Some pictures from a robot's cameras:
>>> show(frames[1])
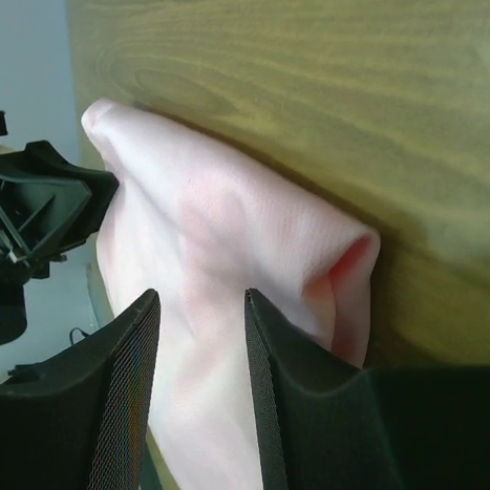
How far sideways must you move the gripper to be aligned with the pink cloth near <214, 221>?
right by 0.5 centimetres
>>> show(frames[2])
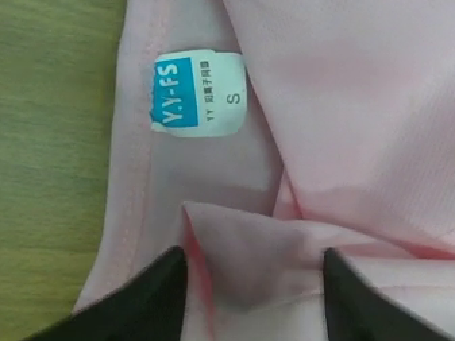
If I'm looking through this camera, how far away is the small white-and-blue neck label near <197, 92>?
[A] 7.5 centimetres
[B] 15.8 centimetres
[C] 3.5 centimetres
[B] 15.8 centimetres
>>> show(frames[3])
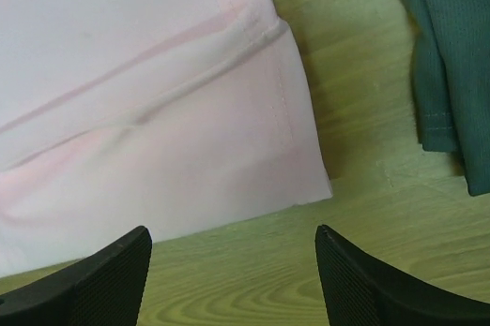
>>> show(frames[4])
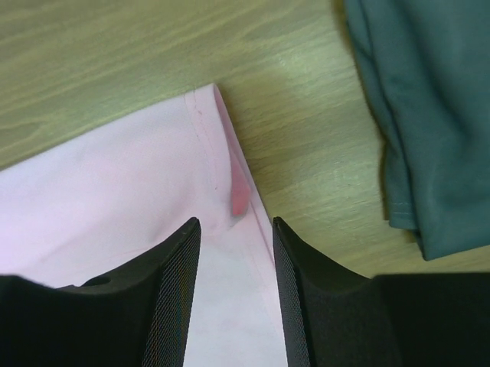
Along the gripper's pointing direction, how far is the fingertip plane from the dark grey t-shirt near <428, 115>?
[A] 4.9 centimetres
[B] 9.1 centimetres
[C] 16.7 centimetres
[A] 4.9 centimetres
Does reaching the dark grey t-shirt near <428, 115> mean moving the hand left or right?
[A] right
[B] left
[A] right
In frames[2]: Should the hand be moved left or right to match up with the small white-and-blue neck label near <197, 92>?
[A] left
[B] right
[A] left
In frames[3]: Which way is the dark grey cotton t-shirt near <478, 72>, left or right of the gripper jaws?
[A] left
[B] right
[B] right
